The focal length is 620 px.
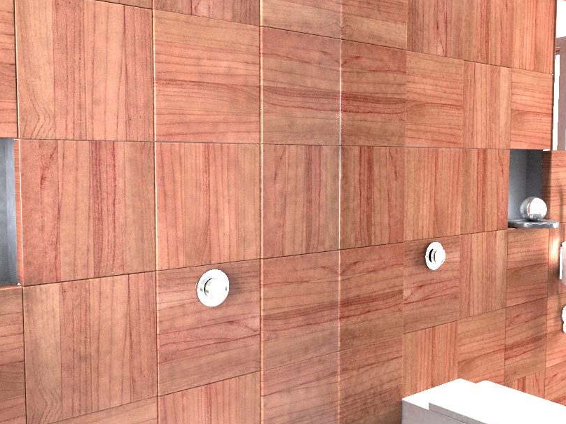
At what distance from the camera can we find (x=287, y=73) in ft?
5.69

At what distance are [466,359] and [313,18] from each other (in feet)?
3.35

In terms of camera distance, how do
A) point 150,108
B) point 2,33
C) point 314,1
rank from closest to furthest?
point 2,33 < point 150,108 < point 314,1

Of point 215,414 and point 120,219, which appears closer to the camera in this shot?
point 120,219

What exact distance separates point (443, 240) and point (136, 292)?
0.78 meters

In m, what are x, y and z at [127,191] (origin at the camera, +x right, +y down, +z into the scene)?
(-0.37, -0.05, 1.48)

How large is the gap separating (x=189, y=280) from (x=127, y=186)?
295 millimetres

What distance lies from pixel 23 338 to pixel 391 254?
96 cm

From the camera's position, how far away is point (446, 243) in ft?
5.22

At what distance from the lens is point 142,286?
4.97ft

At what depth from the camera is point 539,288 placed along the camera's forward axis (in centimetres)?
140

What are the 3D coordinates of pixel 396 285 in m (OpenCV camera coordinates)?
(0.32, 0.21, 1.73)

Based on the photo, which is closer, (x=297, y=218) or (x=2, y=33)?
(x=2, y=33)

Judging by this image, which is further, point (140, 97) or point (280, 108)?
point (280, 108)

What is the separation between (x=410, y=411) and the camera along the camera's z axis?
1714mm

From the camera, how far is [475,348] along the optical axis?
1.54 metres

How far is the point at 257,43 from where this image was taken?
5.49 ft

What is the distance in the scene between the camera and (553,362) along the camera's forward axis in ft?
4.53

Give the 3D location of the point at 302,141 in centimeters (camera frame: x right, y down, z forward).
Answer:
(6, -20, 178)

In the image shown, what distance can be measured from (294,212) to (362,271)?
27 cm

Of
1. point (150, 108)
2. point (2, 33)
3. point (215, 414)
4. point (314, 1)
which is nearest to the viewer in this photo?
point (2, 33)

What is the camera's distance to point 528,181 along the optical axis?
1404 mm

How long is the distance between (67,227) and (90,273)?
0.39 ft
